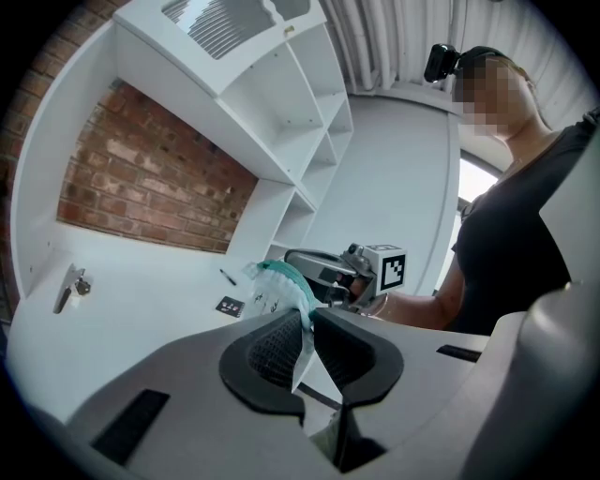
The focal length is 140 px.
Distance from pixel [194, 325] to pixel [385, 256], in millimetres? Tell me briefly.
Looks like 446 mm.
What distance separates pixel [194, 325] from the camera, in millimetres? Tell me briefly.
Close to 271 mm.
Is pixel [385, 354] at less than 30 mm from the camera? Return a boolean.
false
